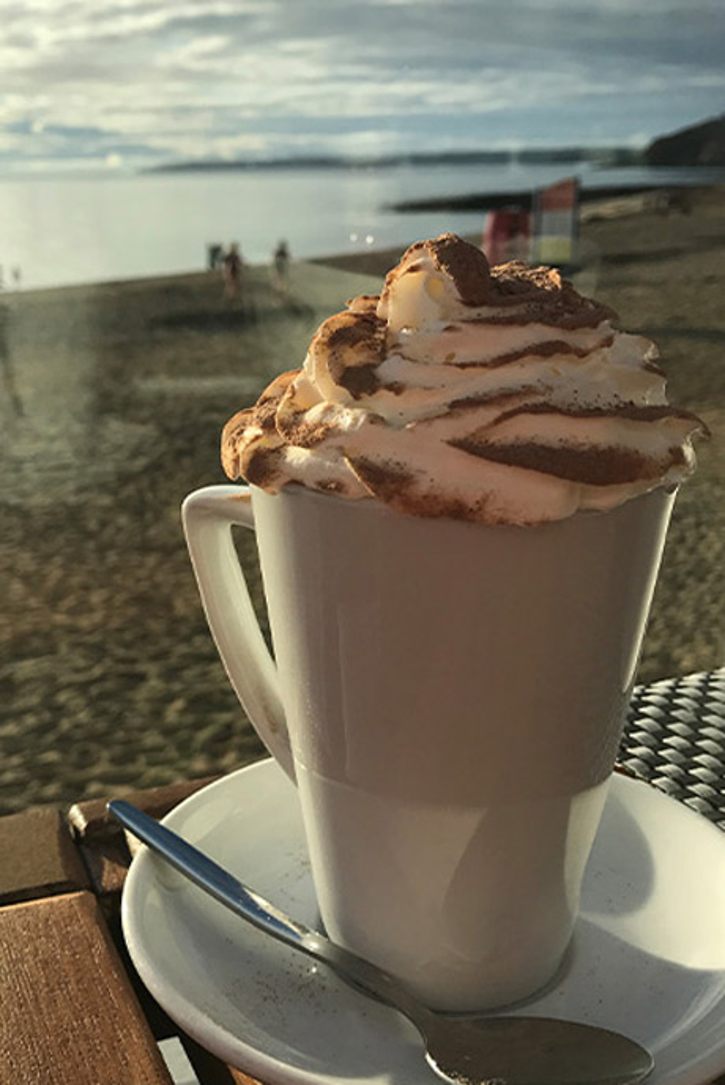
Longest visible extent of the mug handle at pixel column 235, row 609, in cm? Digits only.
7.3
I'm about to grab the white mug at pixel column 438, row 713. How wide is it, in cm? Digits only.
7.8
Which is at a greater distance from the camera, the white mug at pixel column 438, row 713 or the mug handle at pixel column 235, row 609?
mug handle
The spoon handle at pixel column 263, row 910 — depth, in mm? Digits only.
375
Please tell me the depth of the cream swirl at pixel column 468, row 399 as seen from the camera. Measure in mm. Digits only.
336
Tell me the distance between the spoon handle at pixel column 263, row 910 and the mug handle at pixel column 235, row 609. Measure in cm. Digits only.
7.6
